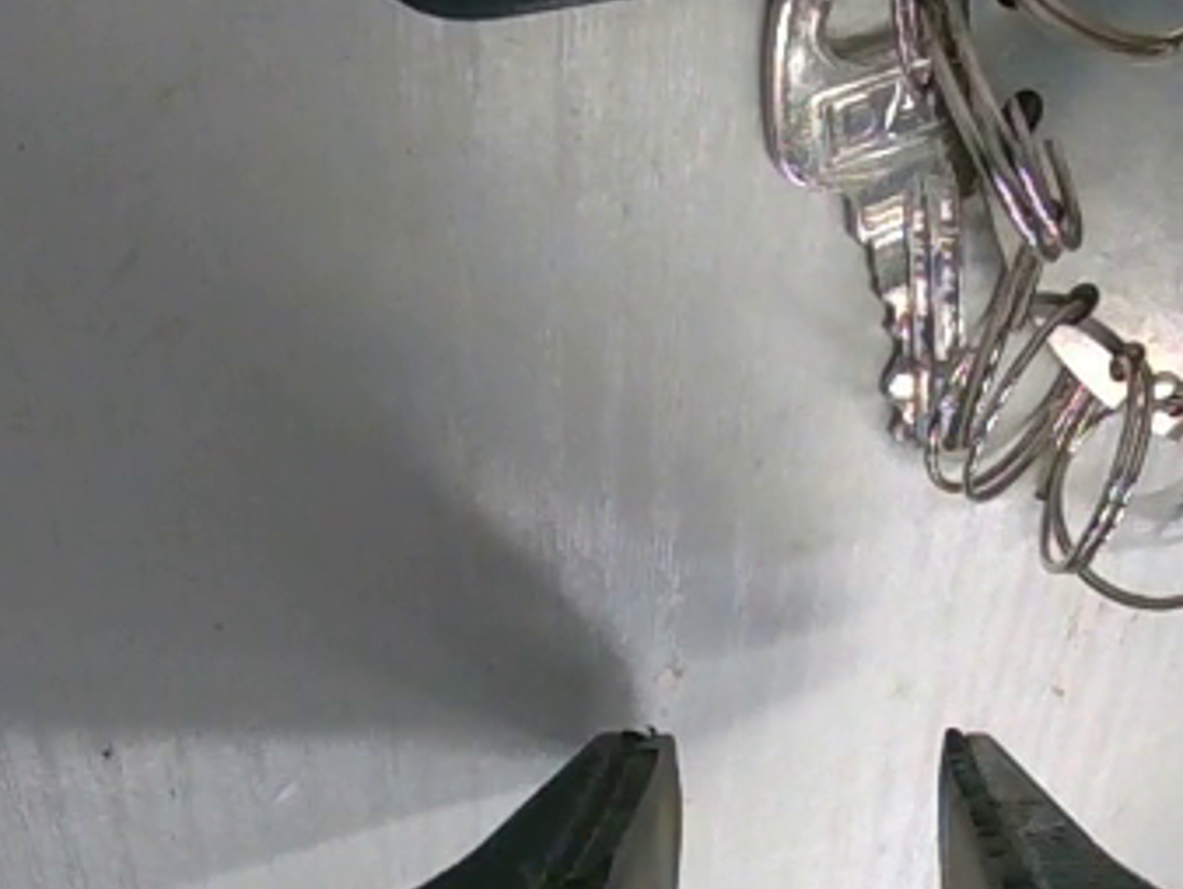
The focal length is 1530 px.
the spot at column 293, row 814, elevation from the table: 0.0 cm
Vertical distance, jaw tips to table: 1.6 cm
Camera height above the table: 10.0 cm
